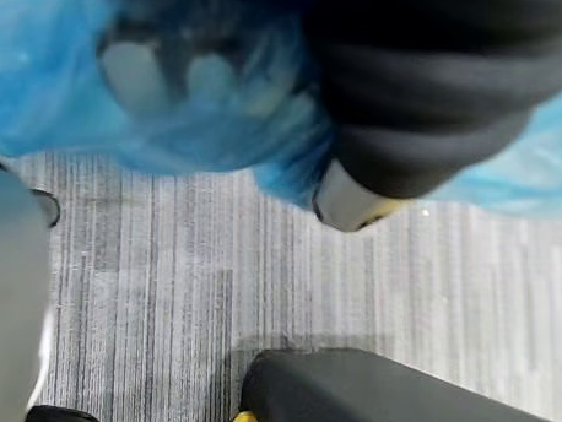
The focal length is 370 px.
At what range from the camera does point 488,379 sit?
36.03 inches

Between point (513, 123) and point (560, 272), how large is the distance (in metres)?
1.248

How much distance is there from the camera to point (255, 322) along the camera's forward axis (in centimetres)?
64.2

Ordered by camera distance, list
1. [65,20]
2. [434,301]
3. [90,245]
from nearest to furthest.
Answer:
[65,20]
[90,245]
[434,301]

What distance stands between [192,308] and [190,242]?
10.6 centimetres

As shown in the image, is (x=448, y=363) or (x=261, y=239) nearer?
(x=261, y=239)

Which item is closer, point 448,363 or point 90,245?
point 90,245

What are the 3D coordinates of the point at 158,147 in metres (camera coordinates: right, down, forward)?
(-0.031, -0.016, 0.093)

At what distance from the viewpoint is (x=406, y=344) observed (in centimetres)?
79.8

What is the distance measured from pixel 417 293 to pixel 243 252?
41.2 cm

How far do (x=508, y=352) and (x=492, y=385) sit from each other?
92 millimetres

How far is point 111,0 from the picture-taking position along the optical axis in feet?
0.227

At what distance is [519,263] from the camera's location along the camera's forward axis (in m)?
0.981

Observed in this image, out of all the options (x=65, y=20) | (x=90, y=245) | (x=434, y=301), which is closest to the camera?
(x=65, y=20)

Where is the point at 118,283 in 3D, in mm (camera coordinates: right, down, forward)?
(-241, 108, 545)

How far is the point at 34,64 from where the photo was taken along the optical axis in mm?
88

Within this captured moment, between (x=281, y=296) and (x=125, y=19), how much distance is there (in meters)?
0.624

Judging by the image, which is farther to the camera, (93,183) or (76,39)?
(93,183)

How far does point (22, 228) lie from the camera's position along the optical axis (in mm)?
123

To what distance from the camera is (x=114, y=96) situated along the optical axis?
0.277ft

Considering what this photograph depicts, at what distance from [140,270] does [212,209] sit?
147 millimetres

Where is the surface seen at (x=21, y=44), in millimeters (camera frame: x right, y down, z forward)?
(-66, -42, 89)

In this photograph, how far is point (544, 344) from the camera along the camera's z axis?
1.019 meters
